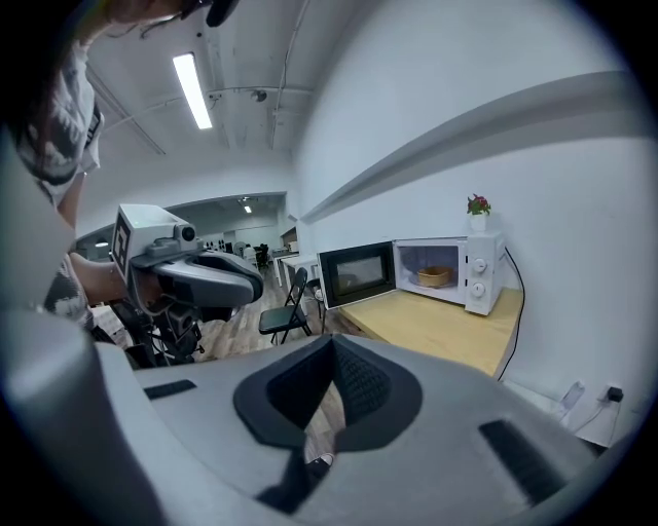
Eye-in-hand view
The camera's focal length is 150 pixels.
Operator: When you look at this photo, can you tell me which of the two, the point at column 404, row 340 or the point at column 295, row 286, is positioned farther away from the camera that took it?
Robot: the point at column 295, row 286
Operator: How far into the scene is the point at column 350, row 176, counting from the camera?
Robot: 1.22m
Operator: Is the point at column 213, row 354 farther from the camera than the point at column 244, row 211, or is it the other way around?
Robot: the point at column 244, row 211
Operator: Estimate how far from the lens the point at column 364, row 268 is.
Robot: 0.68m
Operator: Guess how far the point at column 340, row 154 is from the lens.
Robot: 1.28m
